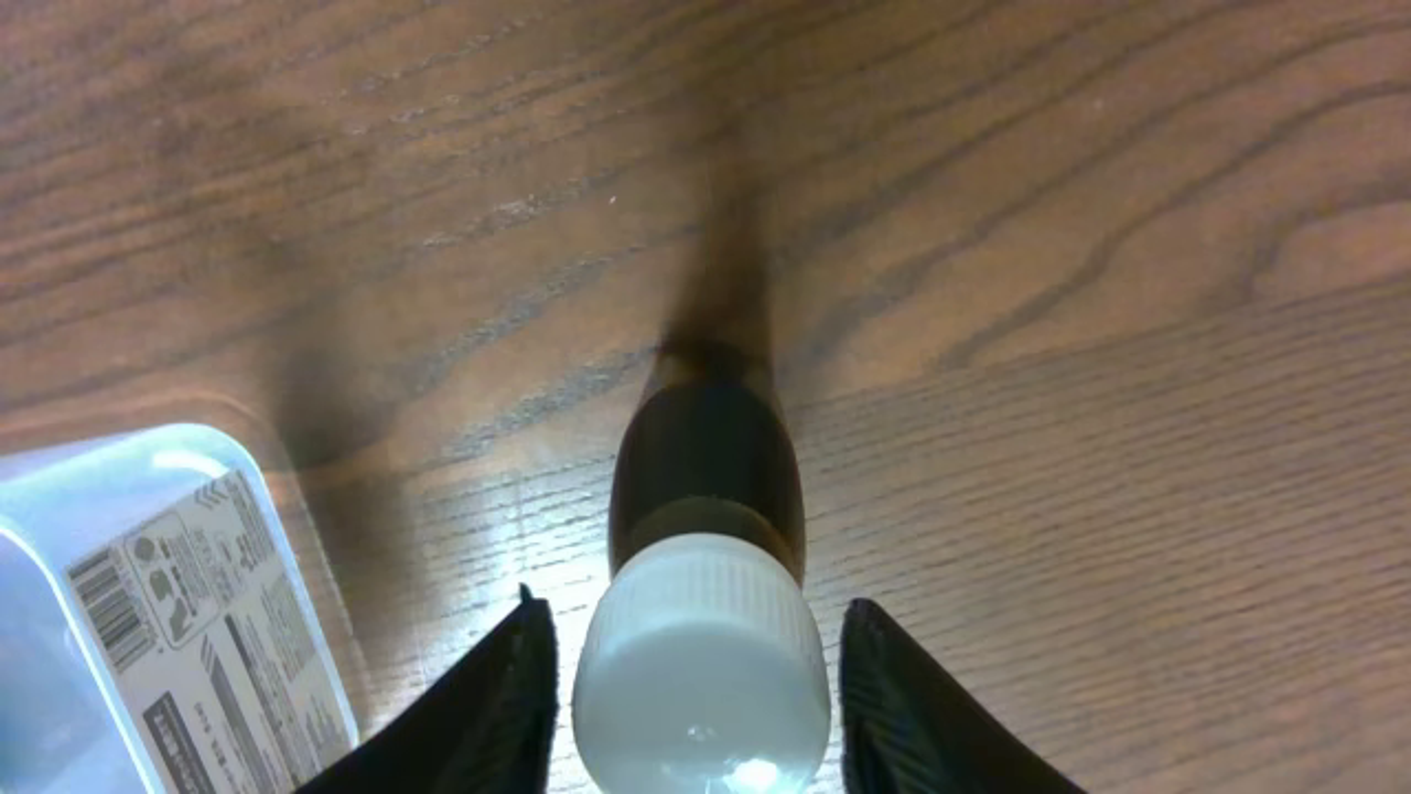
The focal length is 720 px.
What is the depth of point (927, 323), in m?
0.178
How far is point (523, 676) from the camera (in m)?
0.077
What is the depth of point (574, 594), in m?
0.198
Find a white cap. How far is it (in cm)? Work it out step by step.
Position in the image: (702, 676)
Edges: (580, 663), (823, 663)
Span in pixels = 823 − 580 = 243 px
Physical span ≈ 2.8 cm
Depth = focal length × physical span / span in pixels = 720 × 2.8 / 243 = 8.3 cm
